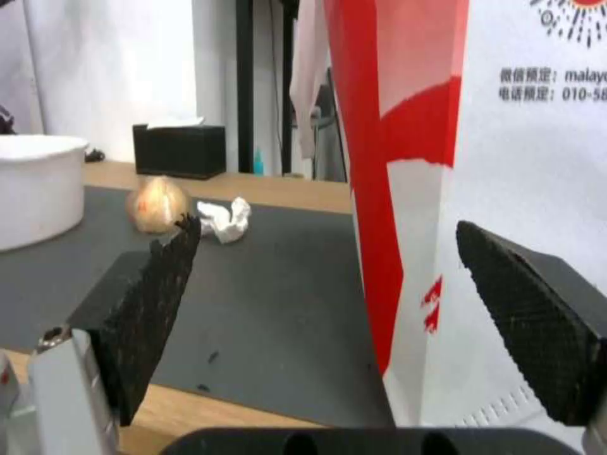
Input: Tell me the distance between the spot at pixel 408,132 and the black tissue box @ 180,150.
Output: 0.767 m
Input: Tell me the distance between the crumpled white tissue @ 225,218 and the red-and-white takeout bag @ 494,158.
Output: 0.354 m
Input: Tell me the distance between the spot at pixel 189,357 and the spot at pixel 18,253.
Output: 0.296 m
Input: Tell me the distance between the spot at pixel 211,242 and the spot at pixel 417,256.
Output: 0.336 m
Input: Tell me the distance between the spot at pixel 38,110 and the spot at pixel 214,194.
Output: 0.787 m
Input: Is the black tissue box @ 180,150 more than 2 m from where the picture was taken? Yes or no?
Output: no
